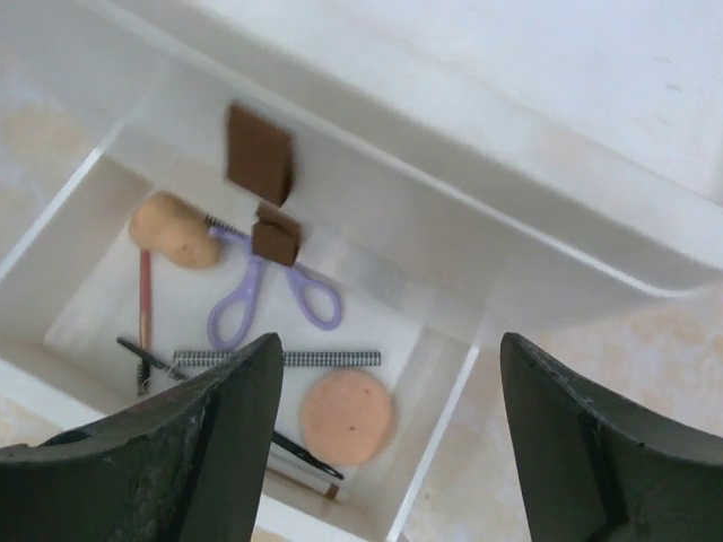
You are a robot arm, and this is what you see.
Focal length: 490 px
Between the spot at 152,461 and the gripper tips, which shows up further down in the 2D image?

In the 2D image, the spot at 152,461 appears further down.

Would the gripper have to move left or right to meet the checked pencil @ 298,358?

Left.

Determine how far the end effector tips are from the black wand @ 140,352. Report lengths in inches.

Close to 8.7 inches.

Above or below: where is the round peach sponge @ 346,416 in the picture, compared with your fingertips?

In the picture, the round peach sponge @ 346,416 is below the fingertips.

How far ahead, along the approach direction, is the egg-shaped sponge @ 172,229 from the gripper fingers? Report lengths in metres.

Roughly 0.130 metres ahead of the tips.

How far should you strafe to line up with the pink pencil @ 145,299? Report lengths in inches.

Approximately 6.4 inches left.

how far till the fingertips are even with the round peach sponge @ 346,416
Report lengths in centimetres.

Roughly 4.8 centimetres ahead of the tips.

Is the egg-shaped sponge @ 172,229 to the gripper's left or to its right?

Left, no doubt.

